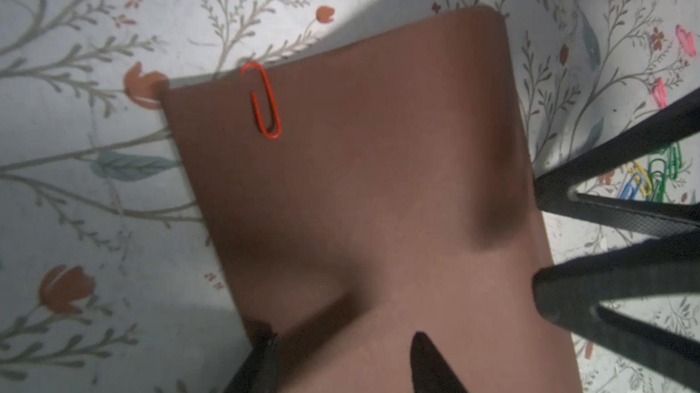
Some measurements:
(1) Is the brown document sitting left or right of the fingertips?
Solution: right
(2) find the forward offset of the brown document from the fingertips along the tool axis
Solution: about 3.0 cm
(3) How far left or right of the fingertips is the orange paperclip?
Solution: left by 2.9 cm
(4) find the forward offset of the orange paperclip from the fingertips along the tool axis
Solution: about 3.5 cm
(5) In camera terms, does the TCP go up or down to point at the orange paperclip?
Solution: up
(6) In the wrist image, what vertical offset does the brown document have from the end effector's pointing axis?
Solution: up by 2.2 cm
